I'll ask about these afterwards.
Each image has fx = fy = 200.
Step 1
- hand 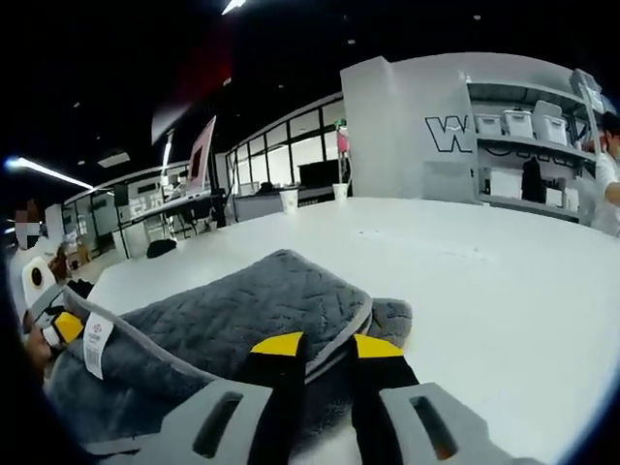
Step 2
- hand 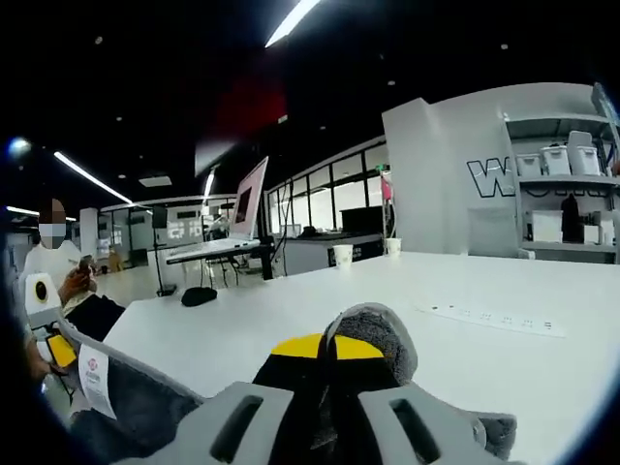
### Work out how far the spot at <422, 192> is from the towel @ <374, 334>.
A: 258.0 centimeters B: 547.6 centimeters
A

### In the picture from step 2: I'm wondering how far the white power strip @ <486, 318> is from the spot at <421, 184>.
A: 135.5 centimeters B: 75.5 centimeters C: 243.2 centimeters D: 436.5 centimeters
C

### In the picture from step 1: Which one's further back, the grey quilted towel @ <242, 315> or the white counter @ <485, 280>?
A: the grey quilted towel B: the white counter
B

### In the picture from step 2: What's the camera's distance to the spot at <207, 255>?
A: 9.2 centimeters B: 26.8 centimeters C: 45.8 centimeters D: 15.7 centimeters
C

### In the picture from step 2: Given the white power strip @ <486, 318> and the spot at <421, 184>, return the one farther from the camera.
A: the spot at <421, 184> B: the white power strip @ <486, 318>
A

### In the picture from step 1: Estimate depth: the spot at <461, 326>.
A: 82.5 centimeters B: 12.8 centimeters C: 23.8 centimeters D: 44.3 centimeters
B

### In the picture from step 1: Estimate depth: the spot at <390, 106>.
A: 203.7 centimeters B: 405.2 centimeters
A

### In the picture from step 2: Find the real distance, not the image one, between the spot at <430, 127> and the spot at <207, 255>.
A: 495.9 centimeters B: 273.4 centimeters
B

